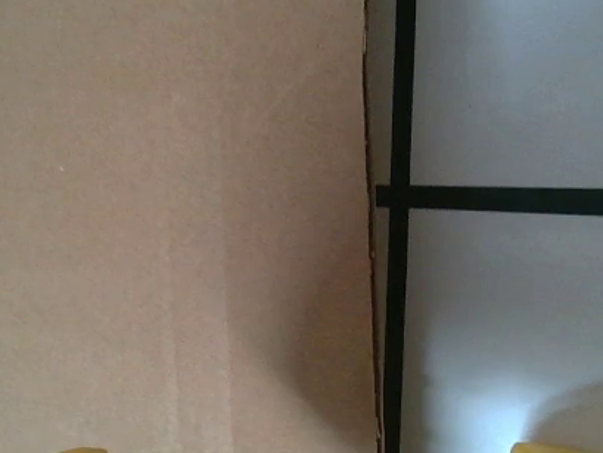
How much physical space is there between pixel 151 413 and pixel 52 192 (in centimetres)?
7.9

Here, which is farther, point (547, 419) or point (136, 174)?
point (136, 174)

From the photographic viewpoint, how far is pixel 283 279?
0.404 ft

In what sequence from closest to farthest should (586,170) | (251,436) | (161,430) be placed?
1. (586,170)
2. (251,436)
3. (161,430)

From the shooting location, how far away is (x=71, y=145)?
17.8 centimetres

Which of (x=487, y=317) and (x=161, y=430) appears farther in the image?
(x=161, y=430)

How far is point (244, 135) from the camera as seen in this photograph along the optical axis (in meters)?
0.129

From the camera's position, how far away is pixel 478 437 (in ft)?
0.316

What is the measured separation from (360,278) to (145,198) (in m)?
0.070

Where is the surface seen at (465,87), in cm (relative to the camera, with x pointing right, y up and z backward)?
(2.7, 2.2, -9.6)

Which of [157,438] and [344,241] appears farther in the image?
[157,438]

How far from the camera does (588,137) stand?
0.276 ft

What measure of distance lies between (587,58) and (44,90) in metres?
0.161

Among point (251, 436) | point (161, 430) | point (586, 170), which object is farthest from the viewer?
point (161, 430)

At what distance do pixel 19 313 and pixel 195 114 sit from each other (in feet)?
0.386

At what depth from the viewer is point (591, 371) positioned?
0.277 ft

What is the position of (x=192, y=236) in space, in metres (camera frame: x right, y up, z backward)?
(-0.027, -0.003, -0.142)

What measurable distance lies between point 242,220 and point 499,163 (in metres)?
0.059

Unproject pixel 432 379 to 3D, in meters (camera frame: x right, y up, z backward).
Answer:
(0.023, -0.027, -0.102)

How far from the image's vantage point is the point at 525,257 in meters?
0.090

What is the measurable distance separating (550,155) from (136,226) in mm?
108

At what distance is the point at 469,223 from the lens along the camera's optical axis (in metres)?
0.096

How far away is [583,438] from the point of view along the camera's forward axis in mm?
85
